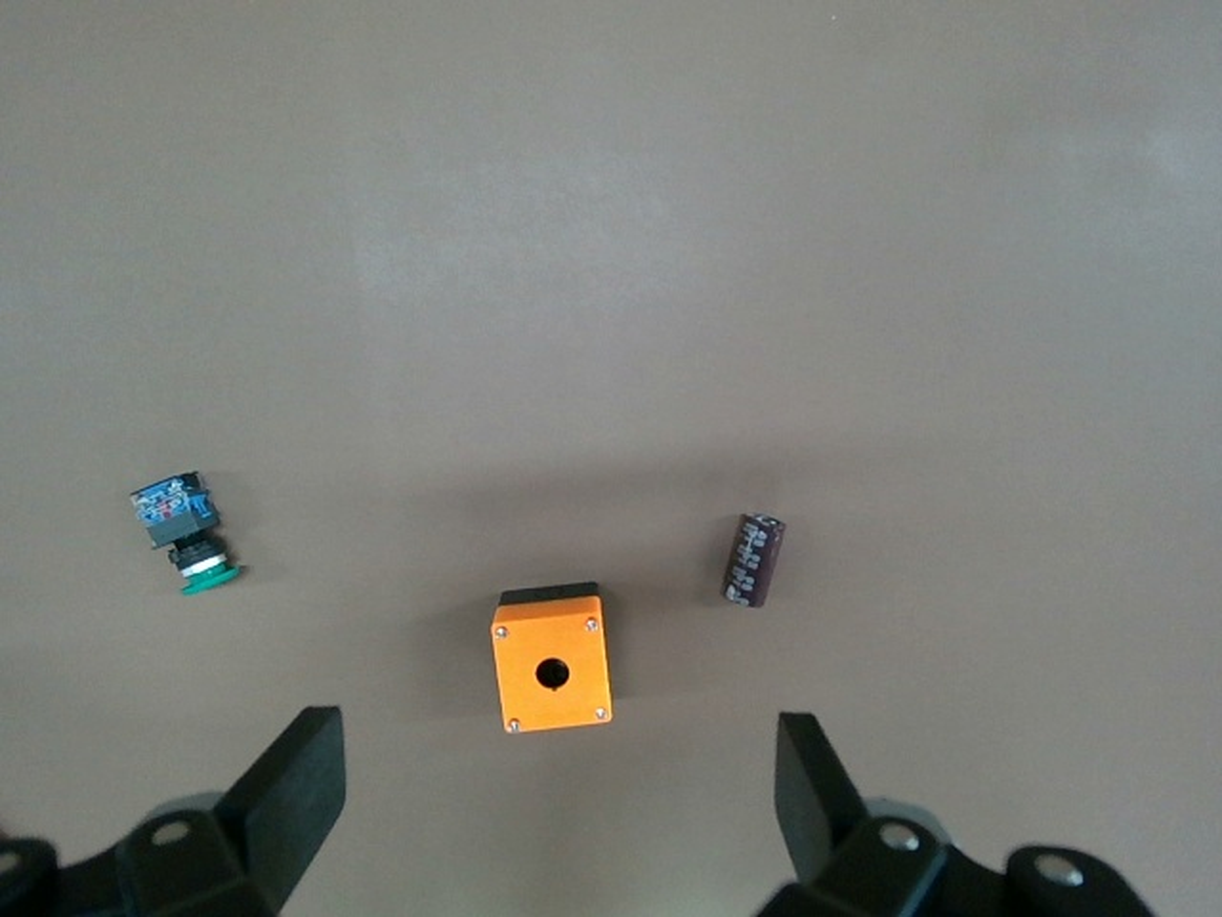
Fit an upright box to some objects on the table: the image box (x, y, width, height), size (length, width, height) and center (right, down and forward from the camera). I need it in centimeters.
1. orange box: [491, 583, 122, 151], [8.3, 7.2, 6.4], [-4.0, 13.2, 51.4] cm
2. black cylindrical capacitor: [722, 514, 63, 94], [6.4, 2.8, 2.8], [10.0, 7.0, 52.7] cm

